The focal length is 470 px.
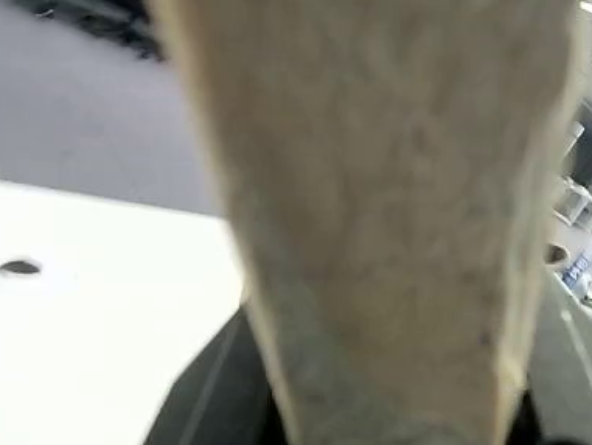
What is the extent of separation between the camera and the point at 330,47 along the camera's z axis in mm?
40

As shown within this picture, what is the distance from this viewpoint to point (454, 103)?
4.1 cm

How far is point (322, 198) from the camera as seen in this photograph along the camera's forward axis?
0.047 metres

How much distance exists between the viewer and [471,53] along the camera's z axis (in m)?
0.039

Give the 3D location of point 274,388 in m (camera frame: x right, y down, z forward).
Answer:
(-0.003, 0.020, 0.059)

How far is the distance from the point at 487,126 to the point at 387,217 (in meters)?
0.013

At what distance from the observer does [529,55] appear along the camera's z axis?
38 millimetres

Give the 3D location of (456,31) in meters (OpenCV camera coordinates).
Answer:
(0.014, -0.016, 0.039)

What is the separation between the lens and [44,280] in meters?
0.449

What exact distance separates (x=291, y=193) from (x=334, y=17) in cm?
1.7

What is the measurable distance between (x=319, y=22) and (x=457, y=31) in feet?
0.039

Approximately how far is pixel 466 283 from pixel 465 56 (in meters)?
0.024

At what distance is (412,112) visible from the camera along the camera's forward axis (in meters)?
0.042

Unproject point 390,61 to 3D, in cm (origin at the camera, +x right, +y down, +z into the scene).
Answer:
(0.8, -1.4, 4.0)

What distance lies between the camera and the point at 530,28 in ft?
0.123

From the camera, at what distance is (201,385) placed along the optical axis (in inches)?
2.55
